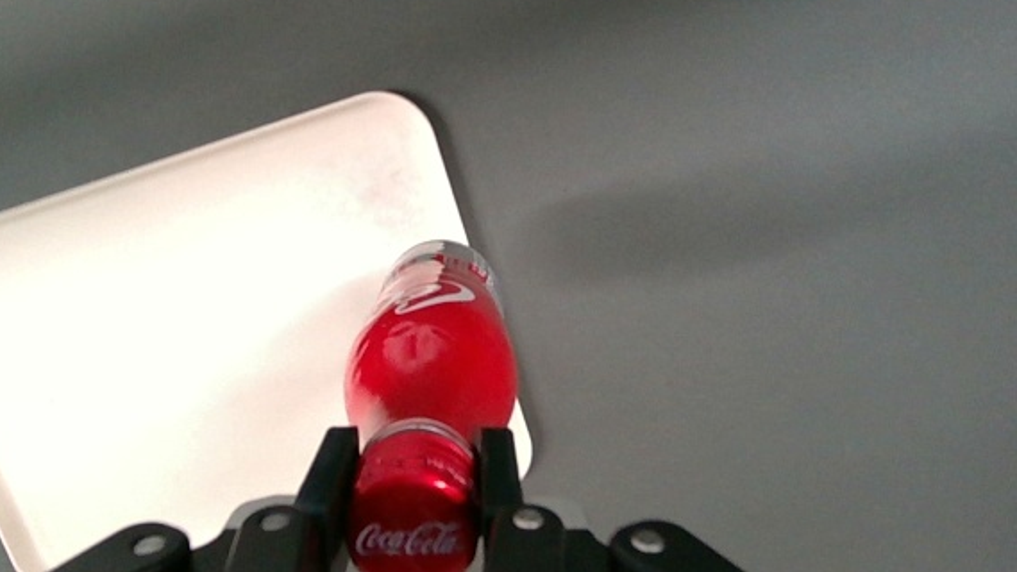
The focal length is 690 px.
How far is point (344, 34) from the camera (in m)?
0.399
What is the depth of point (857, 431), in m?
0.421
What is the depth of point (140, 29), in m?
0.408
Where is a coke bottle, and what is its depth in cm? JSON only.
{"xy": [431, 372], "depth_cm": 17.7}
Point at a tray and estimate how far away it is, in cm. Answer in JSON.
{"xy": [133, 336], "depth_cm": 44.3}
